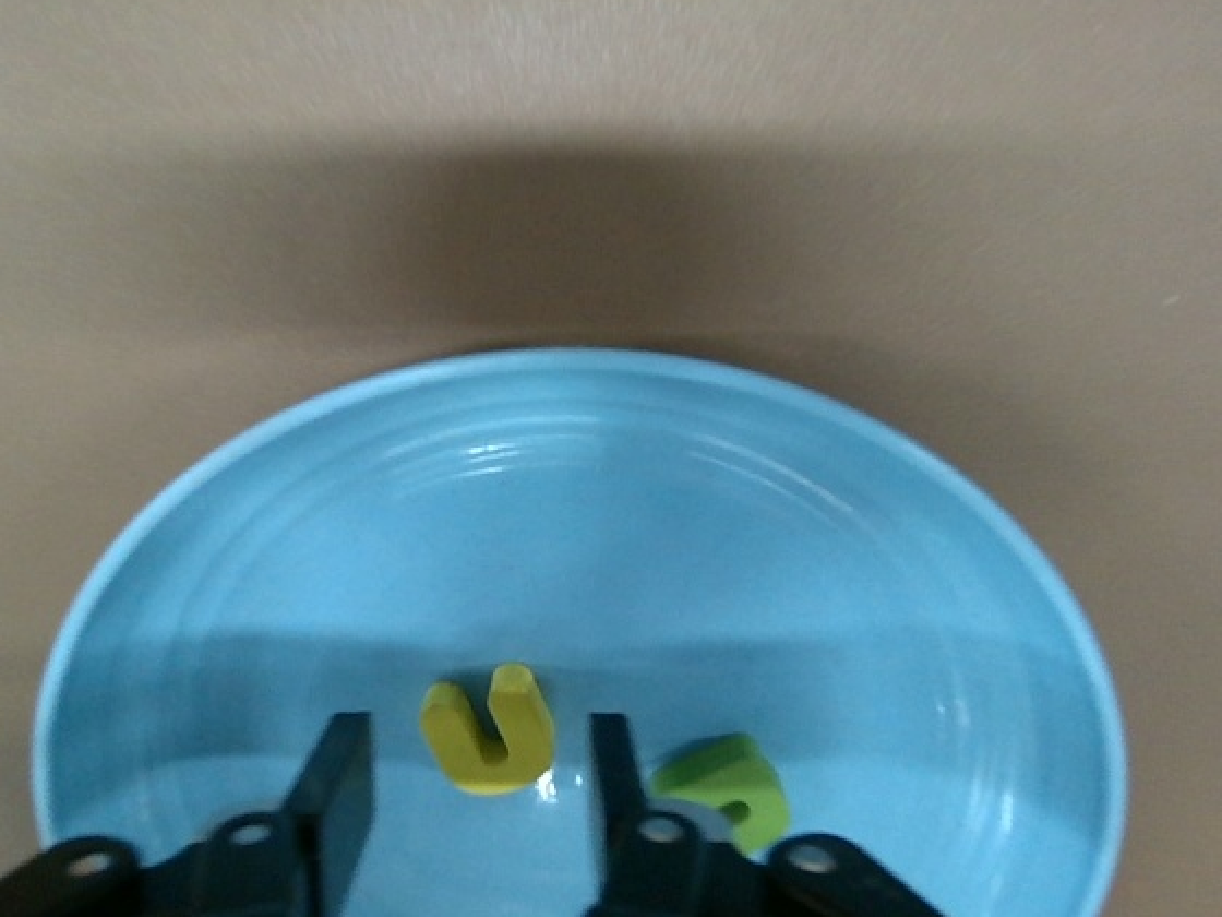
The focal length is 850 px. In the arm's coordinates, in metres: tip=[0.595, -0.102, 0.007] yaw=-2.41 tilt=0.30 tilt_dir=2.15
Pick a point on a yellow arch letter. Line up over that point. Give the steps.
Yellow arch letter: at (485, 732)
Where the gripper would land: (477, 756)
Offset right in the picture ~ 0.001 m
Offset up in the picture ~ 0.000 m
Picture right, in the arm's axes = (cos(yaw), sin(yaw)) = (cos(-2.41), sin(-2.41)) = (-0.744, -0.668)
Picture up, in the arm's axes = (-sin(yaw), cos(yaw)) = (0.668, -0.744)
Move = offset right * picture right + offset up * picture up = 0.001 * (-0.744, -0.668) + 0.000 * (0.668, -0.744) = (-0.001, -0.001) m
Goal = tip + move = (0.595, -0.102) + (-0.001, -0.001) = (0.594, -0.103) m
Distance to move = sqrt((-0.001)**2 + (-0.001)**2) = 0.001 m
Lined up already (within 0.02 m)? 0.001 < 0.02, so yes
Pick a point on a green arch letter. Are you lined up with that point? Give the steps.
Green arch letter: at (740, 787)
Where the gripper would land: (477, 756)
Offset right in the picture ~ 0.052 m
Offset up in the picture ~ -0.008 m
Picture right, in the arm's axes = (cos(yaw), sin(yaw)) = (cos(-2.41), sin(-2.41)) = (-0.744, -0.668)
Picture up, in the arm's axes = (-sin(yaw), cos(yaw)) = (0.668, -0.744)
Move = offset right * picture right + offset up * picture up = 0.052 * (-0.744, -0.668) + (-0.008) * (0.668, -0.744) = (-0.044, -0.029) m
Goal = tip + move = (0.595, -0.102) + (-0.044, -0.029) = (0.551, -0.131) m
Distance to move = sqrt((-0.044)**2 + (-0.029)**2) = 0.053 m
Lined up (within 0.02 m)? 0.053 >= 0.02, so no
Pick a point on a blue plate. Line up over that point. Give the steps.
Blue plate: at (590, 498)
Where the gripper would land: (477, 756)
Offset right in the picture ~ 0.021 m
Offset up in the picture ~ 0.052 m
Picture right, in the arm's axes = (cos(yaw), sin(yaw)) = (cos(-2.41), sin(-2.41)) = (-0.744, -0.668)
Picture up, in the arm's axes = (-sin(yaw), cos(yaw)) = (0.668, -0.744)
Move = offset right * picture right + offset up * picture up = 0.021 * (-0.744, -0.668) + 0.052 * (0.668, -0.744) = (0.019, -0.053) m
Goal = tip + move = (0.595, -0.102) + (0.019, -0.053) = (0.614, -0.155) m
Distance to move = sqrt(0.019**2 + (-0.053)**2) = 0.056 m
Lined up already (within 0.02 m)? 0.056 >= 0.02, so no
